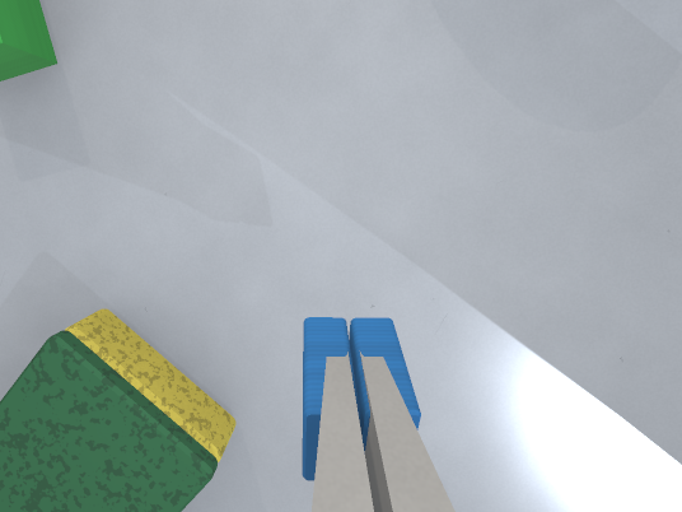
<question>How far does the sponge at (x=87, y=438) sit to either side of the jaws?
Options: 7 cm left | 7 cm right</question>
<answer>7 cm left</answer>
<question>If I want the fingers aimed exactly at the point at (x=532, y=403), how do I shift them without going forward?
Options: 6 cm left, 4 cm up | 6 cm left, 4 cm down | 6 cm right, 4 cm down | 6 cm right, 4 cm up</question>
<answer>6 cm right, 4 cm down</answer>
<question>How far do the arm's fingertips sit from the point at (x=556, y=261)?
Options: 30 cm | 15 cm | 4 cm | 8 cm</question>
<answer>8 cm</answer>
